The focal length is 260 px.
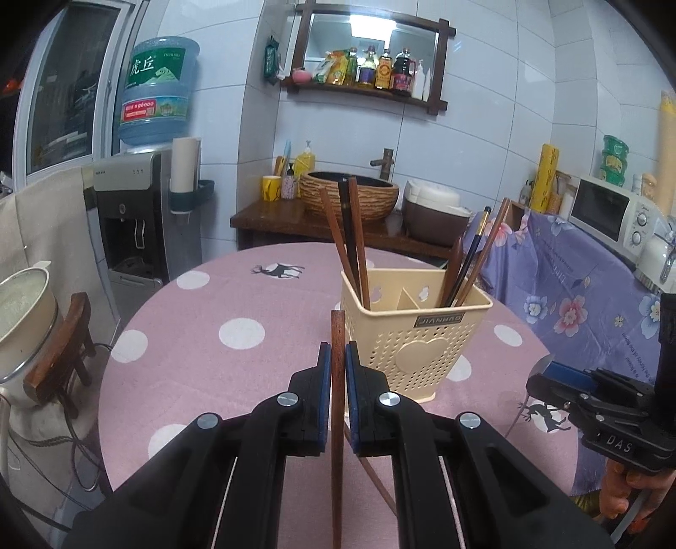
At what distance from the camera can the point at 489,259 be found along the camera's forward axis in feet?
2.586

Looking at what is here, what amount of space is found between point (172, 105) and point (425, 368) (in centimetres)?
93.0

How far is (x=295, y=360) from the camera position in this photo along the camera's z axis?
333 mm

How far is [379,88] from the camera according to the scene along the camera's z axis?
88.4 centimetres

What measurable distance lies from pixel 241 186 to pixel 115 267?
587 millimetres

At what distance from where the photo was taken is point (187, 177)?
61.8 centimetres

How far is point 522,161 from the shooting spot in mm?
1033

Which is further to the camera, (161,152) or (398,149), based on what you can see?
(398,149)

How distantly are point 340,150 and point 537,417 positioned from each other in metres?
1.222

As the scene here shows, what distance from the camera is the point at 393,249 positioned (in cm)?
86.9

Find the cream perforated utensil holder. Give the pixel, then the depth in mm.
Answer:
(406, 351), 221 mm

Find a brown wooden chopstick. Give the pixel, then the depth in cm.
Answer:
[338,359], 11.4 cm

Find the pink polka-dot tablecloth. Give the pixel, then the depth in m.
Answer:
(211, 304), 0.405 m

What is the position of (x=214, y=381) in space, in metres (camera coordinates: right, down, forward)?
(-0.153, 0.121, 0.277)

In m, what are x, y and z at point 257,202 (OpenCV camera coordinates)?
(-0.350, -0.348, 1.035)

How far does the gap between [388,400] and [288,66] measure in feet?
4.460

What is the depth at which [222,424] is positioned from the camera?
0.210ft

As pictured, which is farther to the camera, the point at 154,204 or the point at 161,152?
the point at 154,204

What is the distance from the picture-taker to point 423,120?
1009mm

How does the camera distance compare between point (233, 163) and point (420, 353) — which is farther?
point (233, 163)
